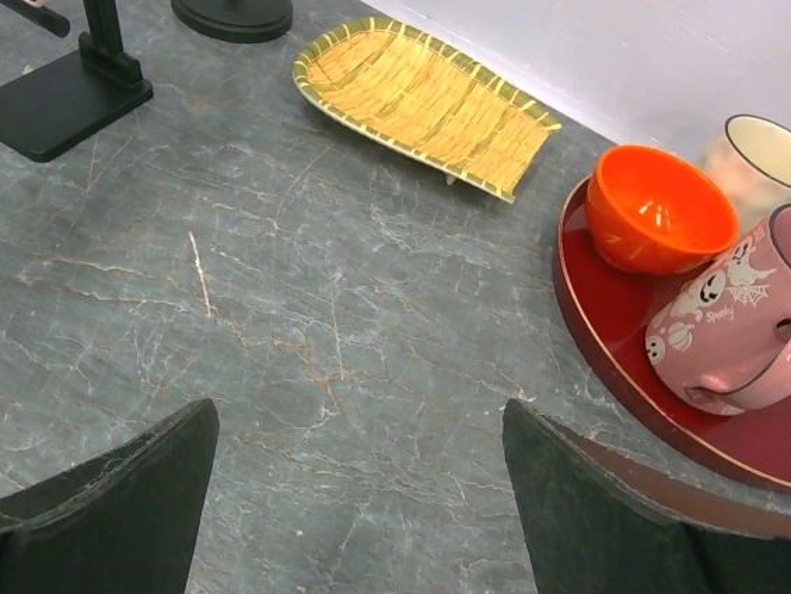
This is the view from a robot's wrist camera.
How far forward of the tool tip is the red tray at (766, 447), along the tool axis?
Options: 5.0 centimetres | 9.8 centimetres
9.8 centimetres

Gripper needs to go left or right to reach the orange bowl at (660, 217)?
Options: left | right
right

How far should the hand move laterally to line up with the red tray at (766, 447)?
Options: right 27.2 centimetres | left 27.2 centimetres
right 27.2 centimetres

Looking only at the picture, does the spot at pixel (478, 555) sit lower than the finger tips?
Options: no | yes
yes

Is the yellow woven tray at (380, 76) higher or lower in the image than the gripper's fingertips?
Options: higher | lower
higher

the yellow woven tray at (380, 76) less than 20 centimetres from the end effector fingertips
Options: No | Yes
No

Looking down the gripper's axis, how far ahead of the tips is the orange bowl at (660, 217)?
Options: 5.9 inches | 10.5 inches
10.5 inches

